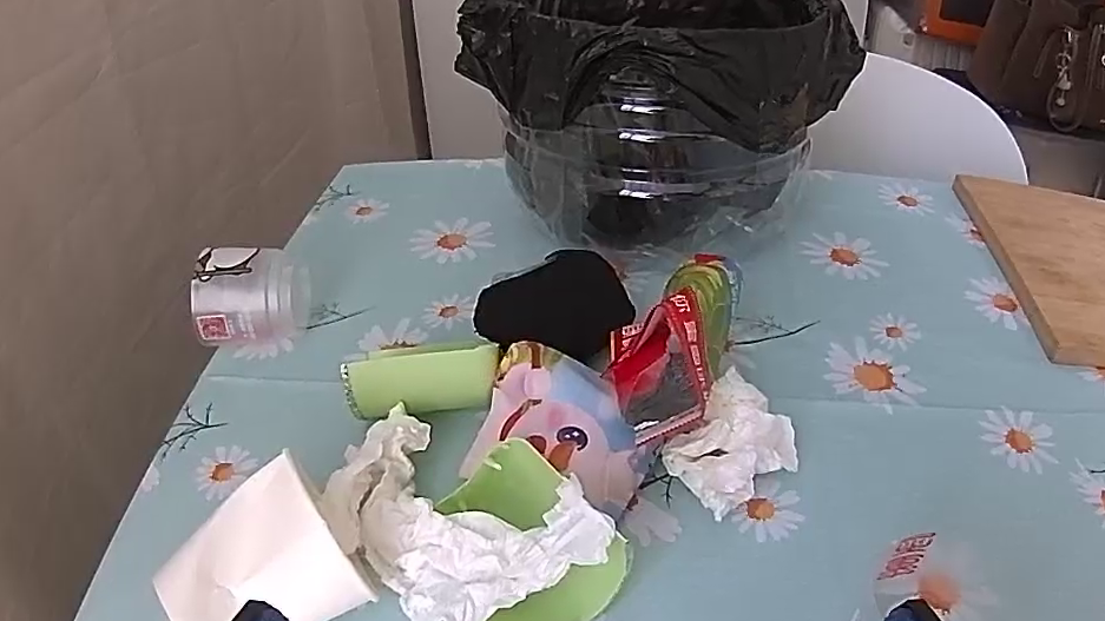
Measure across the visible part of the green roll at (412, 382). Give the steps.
Real size ≈ 8.1 cm
Opposite edges: (343, 388), (494, 377)
Apparent size = √((494 - 343)² + (388 - 377)²) = 151 px
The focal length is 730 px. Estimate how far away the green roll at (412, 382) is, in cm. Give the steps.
Distance from the camera = focal length × real size / apparent size = 730 × 8.1 / 151 = 39.2 cm
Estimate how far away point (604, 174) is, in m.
0.448
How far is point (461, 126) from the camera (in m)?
1.601
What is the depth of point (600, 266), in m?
0.428
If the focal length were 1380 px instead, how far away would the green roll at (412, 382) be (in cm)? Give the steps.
Distance from the camera = focal length × real size / apparent size = 1380 × 8.1 / 151 = 74.0 cm
